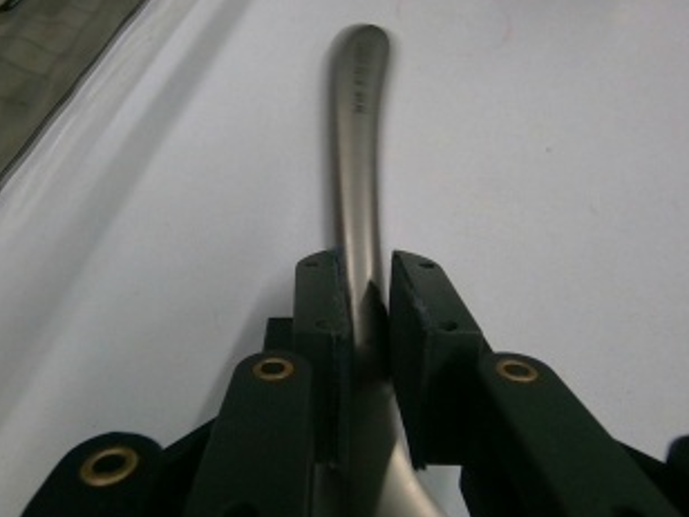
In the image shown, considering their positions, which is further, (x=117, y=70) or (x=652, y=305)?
(x=117, y=70)

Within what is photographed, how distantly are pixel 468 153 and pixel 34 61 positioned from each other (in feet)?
0.39

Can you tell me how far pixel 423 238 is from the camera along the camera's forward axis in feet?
0.42

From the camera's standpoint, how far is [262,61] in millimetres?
152

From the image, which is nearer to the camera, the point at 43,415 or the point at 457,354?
the point at 457,354

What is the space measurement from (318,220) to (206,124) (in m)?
0.05

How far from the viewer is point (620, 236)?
0.13m

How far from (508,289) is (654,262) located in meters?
0.04

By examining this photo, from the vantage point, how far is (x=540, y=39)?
169 millimetres

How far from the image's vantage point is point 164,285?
114 mm

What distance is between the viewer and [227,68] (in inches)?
5.87

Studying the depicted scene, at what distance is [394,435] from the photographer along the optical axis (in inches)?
3.43

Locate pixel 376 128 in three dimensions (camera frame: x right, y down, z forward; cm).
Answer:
(0.9, -3.8, 14.3)

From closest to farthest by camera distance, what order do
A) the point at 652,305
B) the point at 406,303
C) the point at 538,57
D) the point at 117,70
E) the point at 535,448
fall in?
the point at 535,448
the point at 406,303
the point at 652,305
the point at 117,70
the point at 538,57

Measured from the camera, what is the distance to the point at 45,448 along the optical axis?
0.311ft

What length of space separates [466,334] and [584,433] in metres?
0.02

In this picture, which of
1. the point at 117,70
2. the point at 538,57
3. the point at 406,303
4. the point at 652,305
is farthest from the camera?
the point at 538,57

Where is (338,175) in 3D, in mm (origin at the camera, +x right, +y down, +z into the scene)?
(-2, -23, 133)

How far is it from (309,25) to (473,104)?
6.0 centimetres

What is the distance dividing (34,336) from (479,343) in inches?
3.76

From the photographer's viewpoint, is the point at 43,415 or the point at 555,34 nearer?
the point at 43,415

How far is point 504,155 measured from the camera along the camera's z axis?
0.14m

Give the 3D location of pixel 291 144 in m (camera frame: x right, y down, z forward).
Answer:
(-0.015, -0.032, 0.137)
